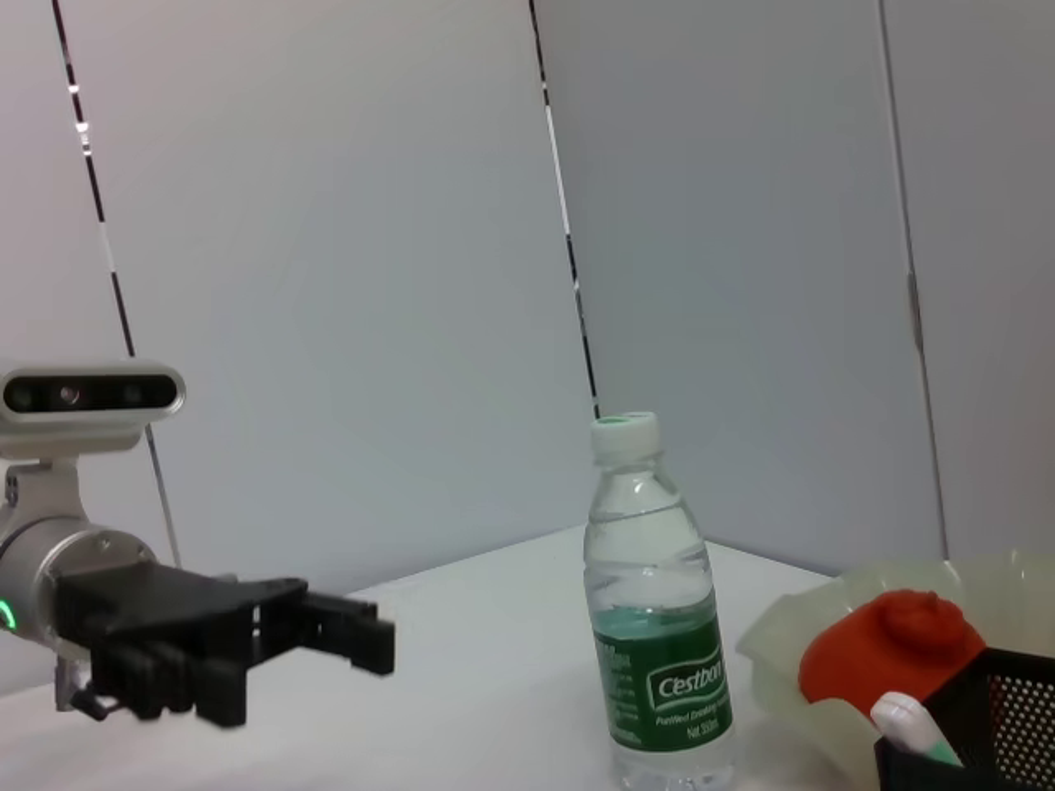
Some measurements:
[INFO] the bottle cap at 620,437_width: 2.2 cm.
